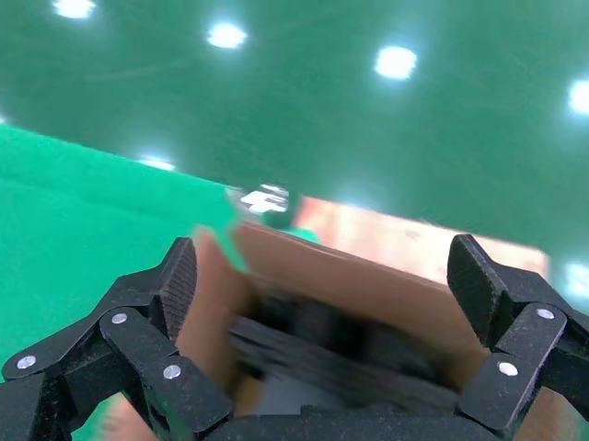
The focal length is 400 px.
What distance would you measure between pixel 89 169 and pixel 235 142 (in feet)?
0.633

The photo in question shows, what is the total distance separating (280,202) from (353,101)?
6.66 inches

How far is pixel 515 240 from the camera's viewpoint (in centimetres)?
45.4

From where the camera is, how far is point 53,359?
0.088 m

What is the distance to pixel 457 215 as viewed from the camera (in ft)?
1.533

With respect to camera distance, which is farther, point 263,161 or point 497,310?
point 263,161

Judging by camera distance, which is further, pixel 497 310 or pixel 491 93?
pixel 491 93

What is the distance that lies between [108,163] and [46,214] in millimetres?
99

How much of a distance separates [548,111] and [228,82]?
1.371 ft

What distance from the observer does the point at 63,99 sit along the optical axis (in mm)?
563

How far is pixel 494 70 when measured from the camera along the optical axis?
20.74 inches

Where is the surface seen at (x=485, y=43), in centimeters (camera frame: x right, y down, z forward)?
(25.9, -24.1, 54.1)

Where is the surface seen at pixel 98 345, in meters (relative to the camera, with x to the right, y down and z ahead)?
(-0.048, 0.031, 0.098)

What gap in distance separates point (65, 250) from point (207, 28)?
0.365 m

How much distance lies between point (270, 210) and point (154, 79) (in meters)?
0.261

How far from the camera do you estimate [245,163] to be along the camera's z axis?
510 millimetres

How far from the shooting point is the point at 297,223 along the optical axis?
0.475 metres

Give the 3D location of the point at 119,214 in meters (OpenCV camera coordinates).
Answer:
(-0.218, -0.007, 0.501)

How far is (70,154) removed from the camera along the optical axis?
1.749 ft

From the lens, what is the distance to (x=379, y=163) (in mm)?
496
